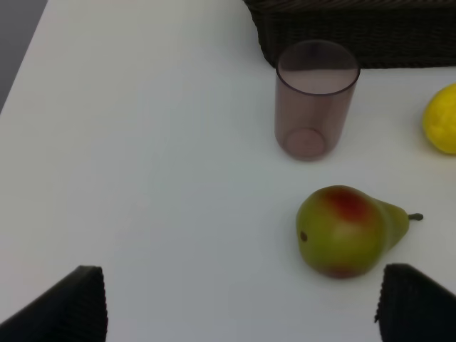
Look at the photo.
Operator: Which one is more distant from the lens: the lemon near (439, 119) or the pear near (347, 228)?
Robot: The lemon is further away.
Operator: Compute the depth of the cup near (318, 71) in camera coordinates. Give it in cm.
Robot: It's roughly 34.4 cm from the lens.
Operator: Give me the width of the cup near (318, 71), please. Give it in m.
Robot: Around 0.056 m across.
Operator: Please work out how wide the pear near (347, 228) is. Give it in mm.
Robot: 63 mm
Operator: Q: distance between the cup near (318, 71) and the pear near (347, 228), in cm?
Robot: They're about 13.3 cm apart.
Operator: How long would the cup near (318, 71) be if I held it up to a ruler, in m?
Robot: Roughly 0.095 m.
